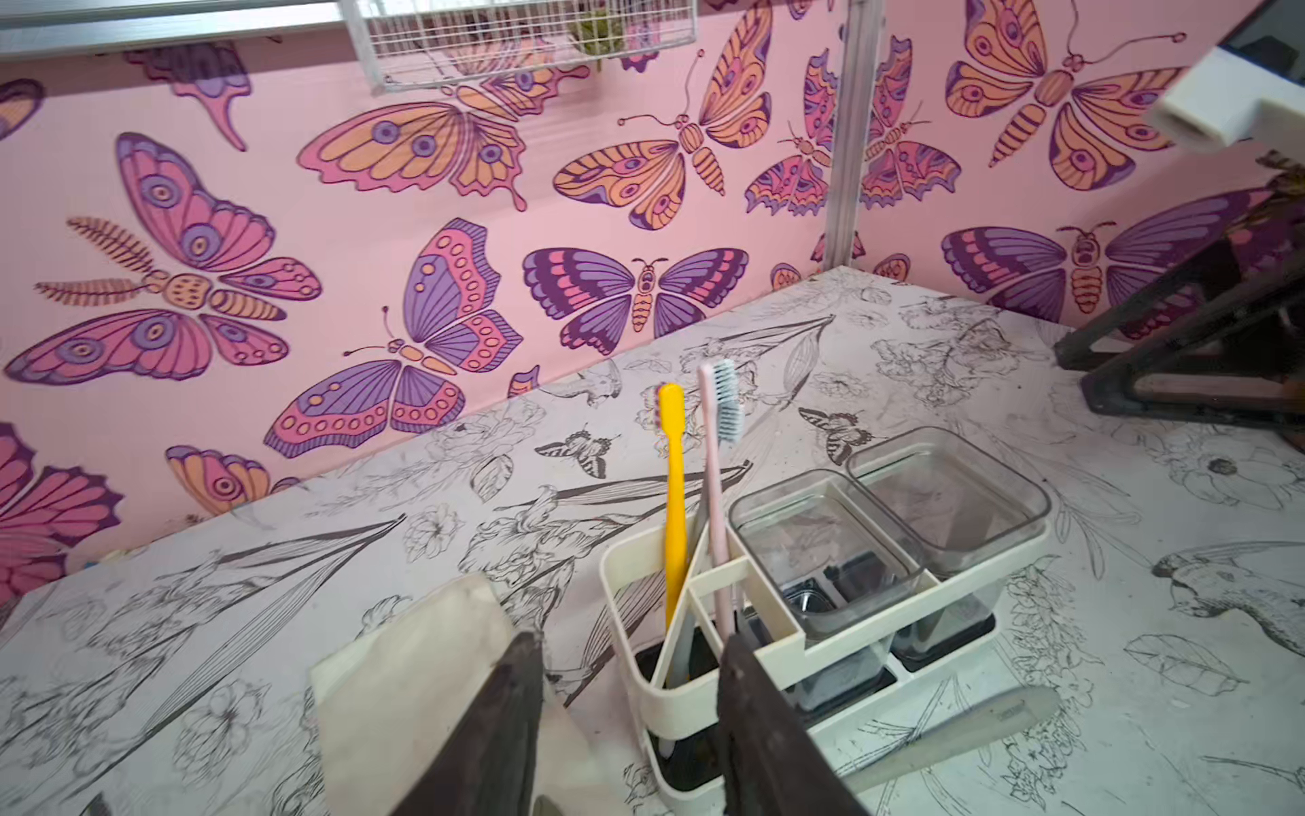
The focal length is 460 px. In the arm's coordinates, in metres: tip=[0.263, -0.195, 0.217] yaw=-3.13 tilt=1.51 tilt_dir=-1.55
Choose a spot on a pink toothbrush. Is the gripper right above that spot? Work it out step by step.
Pink toothbrush: at (712, 508)
Where the gripper would land: below the image
Offset right in the image ~ 0.032 m
Offset up in the image ~ 0.123 m
Image right, in the arm's axes = (cos(yaw), sin(yaw)) = (cos(-3.13), sin(-3.13)) = (-1.000, -0.012)
Image up, in the arm's axes = (-sin(yaw), cos(yaw)) = (0.012, -1.000)
Move = offset right * image right + offset up * image up = 0.032 * (-1.000, -0.012) + 0.123 * (0.012, -1.000) = (-0.031, -0.123) m
Target = tip + move = (0.263, -0.195) + (-0.031, -0.123) = (0.232, -0.318) m
Distance to move = sqrt((-0.031)**2 + (-0.123)**2) = 0.127 m
Lined up (within 0.02 m)? 0.127 >= 0.02, so no
